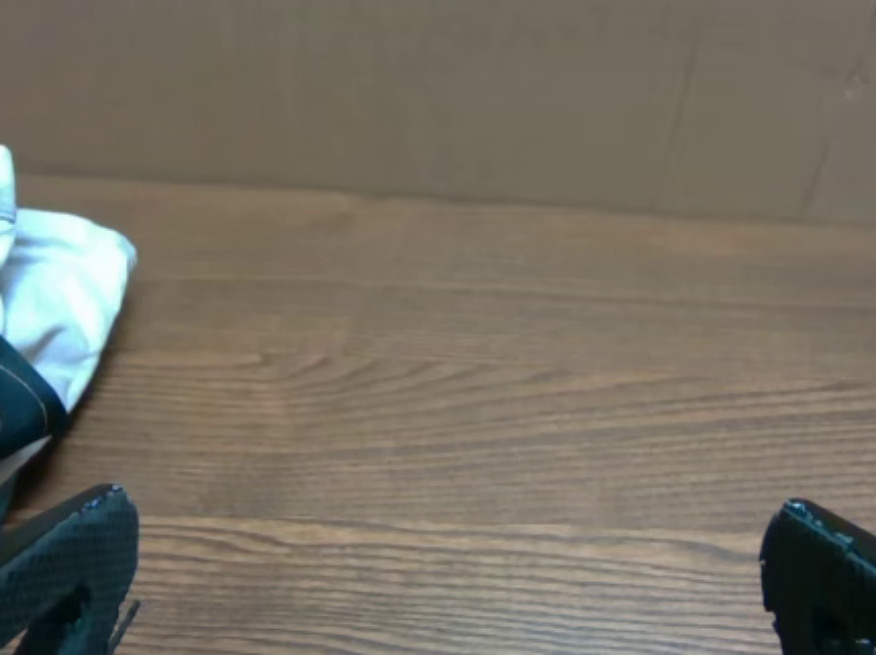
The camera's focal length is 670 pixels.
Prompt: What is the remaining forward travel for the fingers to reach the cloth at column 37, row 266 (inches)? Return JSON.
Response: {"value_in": 9.7}

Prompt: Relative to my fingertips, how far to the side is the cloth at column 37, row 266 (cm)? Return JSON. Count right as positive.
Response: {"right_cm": -22.0}

